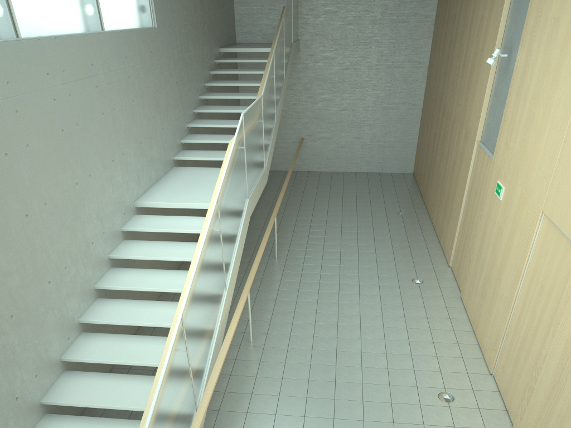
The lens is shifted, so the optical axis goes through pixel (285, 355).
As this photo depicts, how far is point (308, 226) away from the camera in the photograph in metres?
9.85

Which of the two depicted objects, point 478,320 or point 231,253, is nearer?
point 231,253

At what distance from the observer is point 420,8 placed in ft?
35.6

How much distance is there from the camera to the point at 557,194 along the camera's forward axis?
14.1 feet

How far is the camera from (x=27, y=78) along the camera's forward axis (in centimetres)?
409

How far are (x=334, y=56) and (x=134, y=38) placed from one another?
23.3 ft

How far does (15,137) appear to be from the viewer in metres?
3.98

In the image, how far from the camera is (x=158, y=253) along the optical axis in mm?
5751

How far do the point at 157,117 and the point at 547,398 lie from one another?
6379mm

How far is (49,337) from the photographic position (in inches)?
183

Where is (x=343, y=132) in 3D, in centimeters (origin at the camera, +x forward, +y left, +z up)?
(1255, -154, 592)

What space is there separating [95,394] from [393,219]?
764cm

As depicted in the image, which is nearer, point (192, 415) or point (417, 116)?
point (192, 415)

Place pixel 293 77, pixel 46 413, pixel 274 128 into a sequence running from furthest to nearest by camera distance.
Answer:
pixel 293 77
pixel 274 128
pixel 46 413

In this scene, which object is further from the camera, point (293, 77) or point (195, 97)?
point (293, 77)

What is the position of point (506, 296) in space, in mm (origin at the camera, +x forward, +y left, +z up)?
(5409, -2525, 680)

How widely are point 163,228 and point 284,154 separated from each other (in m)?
8.23

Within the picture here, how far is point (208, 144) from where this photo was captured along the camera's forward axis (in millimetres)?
9751

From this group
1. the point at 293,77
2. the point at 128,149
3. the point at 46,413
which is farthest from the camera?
the point at 293,77

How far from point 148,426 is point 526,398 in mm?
3655

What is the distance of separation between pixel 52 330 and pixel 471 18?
8.03 m

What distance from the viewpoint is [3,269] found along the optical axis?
393cm

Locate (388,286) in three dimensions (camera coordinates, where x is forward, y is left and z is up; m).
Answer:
(7.69, -1.68, 1.13)
